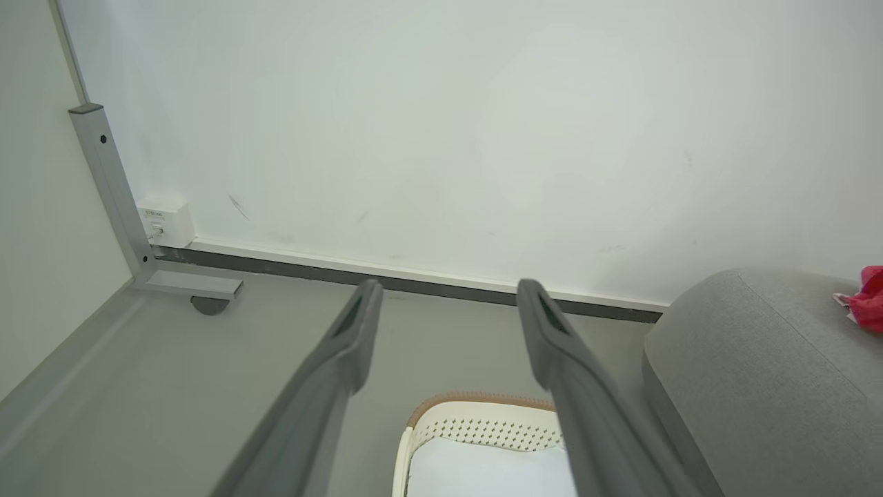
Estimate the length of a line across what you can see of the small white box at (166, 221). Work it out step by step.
True size ≈ 10.1 cm
Opposite edges: (160, 199), (173, 246)
Size in the image = √((173 − 160)² + (246 − 199)²) = 49 px
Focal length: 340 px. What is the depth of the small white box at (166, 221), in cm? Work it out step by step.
Depth = focal length × true size / size in the image = 340 × 10.1 / 49 = 70.1 cm
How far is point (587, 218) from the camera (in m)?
0.734
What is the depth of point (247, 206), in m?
0.710
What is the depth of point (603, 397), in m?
0.066
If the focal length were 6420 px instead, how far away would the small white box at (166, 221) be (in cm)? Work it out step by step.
Depth = focal length × true size / size in the image = 6420 × 10.1 / 49 = 1323.3 cm
